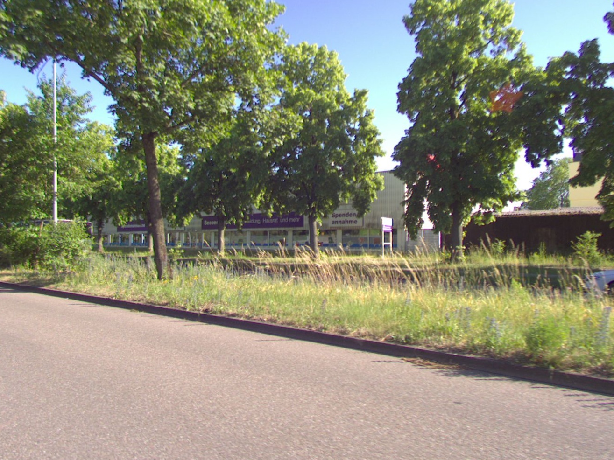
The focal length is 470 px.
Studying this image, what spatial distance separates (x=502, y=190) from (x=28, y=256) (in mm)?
21980

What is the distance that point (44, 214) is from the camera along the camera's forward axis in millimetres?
17935

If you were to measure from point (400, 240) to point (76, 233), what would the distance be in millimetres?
27610

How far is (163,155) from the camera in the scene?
43.3m

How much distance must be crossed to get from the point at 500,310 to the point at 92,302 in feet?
27.2

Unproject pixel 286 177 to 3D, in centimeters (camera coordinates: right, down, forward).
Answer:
(-145, -362, 3281)

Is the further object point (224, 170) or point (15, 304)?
point (224, 170)

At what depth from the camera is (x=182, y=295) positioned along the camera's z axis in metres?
9.02

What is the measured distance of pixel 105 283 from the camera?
11767 mm

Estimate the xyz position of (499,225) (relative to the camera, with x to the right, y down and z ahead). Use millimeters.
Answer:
(13611, -339, 34115)

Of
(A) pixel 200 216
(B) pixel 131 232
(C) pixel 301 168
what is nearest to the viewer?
(C) pixel 301 168

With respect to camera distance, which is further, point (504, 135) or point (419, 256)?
point (419, 256)

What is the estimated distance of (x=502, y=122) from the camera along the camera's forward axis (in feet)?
81.3

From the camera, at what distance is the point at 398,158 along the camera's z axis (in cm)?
2843

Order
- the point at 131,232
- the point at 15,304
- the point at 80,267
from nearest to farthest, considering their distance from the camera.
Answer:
1. the point at 15,304
2. the point at 80,267
3. the point at 131,232

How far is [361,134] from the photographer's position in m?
31.0

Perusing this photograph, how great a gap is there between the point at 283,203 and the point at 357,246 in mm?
8307

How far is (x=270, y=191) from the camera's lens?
32.9 meters

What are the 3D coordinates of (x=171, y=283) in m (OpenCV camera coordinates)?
(-3.45, 1.33, 11.63)

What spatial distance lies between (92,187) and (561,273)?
70.9ft

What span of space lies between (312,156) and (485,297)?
22912 mm

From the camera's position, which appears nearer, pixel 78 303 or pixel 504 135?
pixel 78 303

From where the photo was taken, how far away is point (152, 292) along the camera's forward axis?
9.77 m
